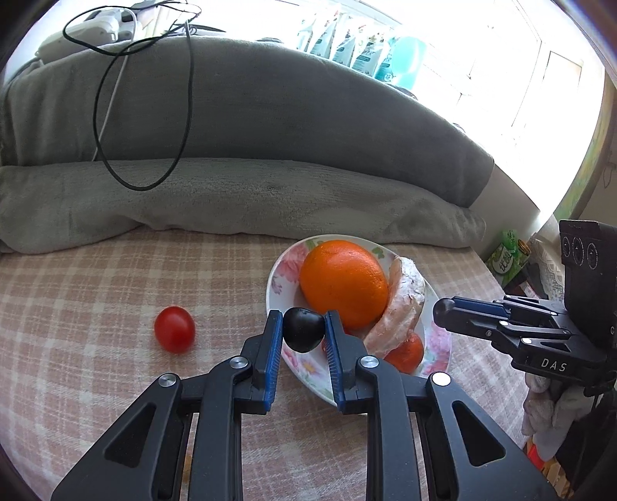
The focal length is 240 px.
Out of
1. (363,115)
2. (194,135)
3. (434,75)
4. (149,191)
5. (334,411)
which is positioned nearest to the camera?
(334,411)

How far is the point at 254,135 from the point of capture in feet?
0.734

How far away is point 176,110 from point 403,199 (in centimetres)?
30.3

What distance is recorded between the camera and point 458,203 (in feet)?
1.280

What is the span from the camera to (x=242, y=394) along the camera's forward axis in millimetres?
68

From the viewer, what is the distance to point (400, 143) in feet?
0.900

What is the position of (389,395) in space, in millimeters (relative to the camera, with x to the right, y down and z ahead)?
(27, 44, 62)

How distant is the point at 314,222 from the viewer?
0.267 metres

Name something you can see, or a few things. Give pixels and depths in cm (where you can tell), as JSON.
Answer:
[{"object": "dark plum", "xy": [304, 334], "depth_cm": 11.4}, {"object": "black cable", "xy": [95, 115]}, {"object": "rolled grey blanket", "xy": [231, 200], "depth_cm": 21.6}, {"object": "red tomato", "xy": [174, 328], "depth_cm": 13.7}, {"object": "floral plate", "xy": [309, 364], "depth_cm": 14.8}]

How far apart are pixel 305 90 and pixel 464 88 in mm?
1431

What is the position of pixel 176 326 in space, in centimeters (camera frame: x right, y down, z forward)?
(-8.6, 4.7, 13.8)

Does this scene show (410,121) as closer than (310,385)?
No

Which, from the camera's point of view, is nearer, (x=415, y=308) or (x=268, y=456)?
(x=268, y=456)

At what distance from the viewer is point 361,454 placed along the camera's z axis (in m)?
0.124

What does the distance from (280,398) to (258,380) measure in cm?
9.6

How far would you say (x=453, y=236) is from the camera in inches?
14.27

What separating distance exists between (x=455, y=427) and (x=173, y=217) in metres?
0.251

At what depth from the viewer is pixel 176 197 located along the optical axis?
0.192 m
